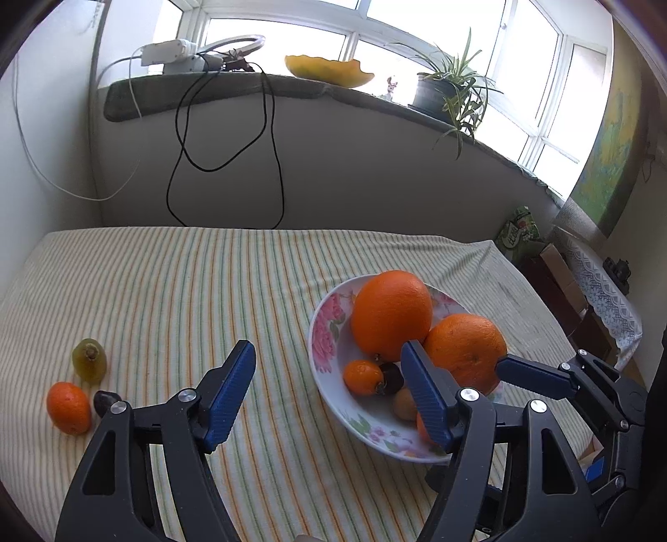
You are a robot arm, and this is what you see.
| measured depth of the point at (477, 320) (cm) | 16.7 |
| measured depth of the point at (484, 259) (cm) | 40.0 |
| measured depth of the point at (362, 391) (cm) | 15.8 |
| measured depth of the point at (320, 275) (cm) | 27.4 |
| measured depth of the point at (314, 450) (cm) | 14.2 |
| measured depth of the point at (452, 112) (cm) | 38.1 |
